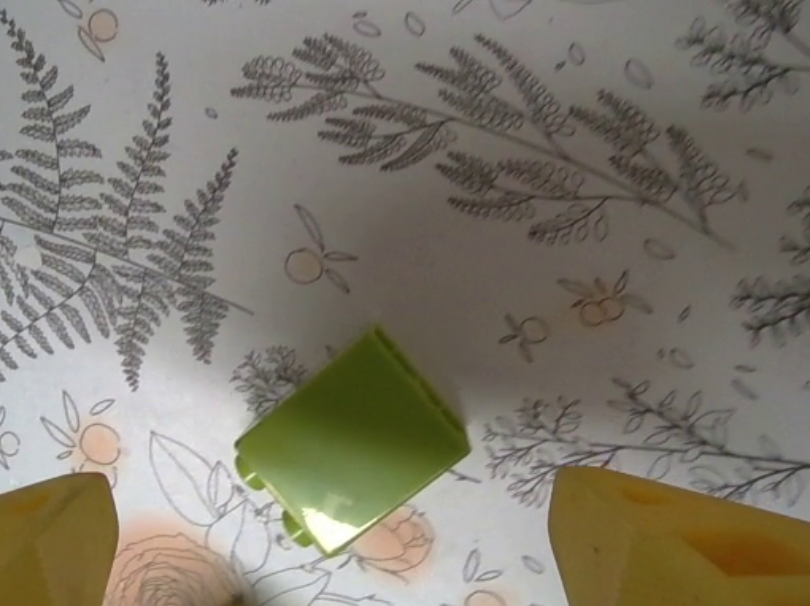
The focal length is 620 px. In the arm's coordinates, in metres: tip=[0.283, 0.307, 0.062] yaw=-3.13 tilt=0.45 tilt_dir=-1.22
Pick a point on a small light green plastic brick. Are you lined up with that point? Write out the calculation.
Small light green plastic brick: pixel (361, 438)
Spot straight below the gripper: (356, 436)
Offset right in the image ~ 0.001 m
Offset up in the image ~ -0.001 m
Image right, in the arm's axes = (cos(yaw), sin(yaw)) = (cos(-3.13), sin(-3.13)) = (-1.000, -0.012)
Image up, in the arm's axes = (-sin(yaw), cos(yaw)) = (0.012, -1.000)
Move = offset right * image right + offset up * image up = 0.001 * (-1.000, -0.012) + (-0.001) * (0.012, -1.000) = (-0.001, 0.001) m
New position = tip + move = (0.283, 0.307) + (-0.001, 0.001) = (0.282, 0.308) m
Distance to move = sqrt((-0.001)**2 + 0.001**2) = 0.001 m
Lined up (within 0.02 m)? 0.001 < 0.02, so yes
